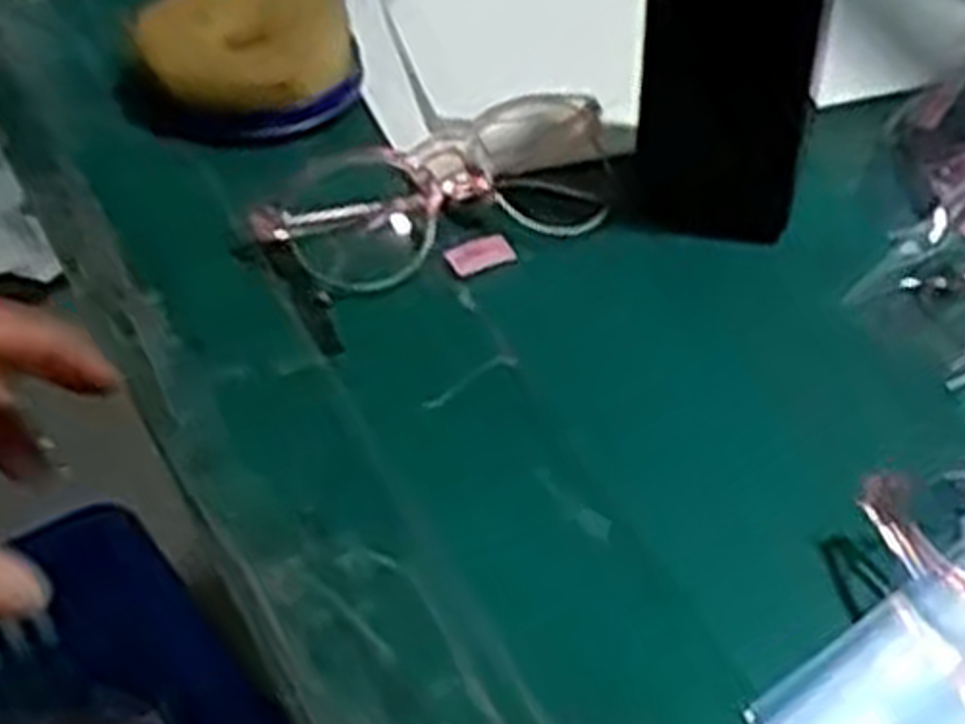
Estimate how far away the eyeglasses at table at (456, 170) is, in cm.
50.1
